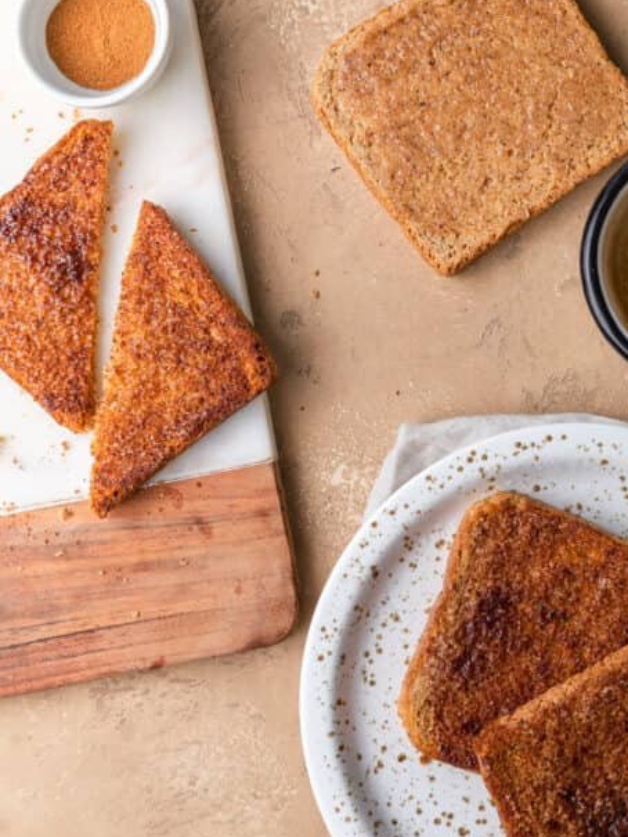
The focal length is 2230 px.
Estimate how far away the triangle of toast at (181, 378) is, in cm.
86.2
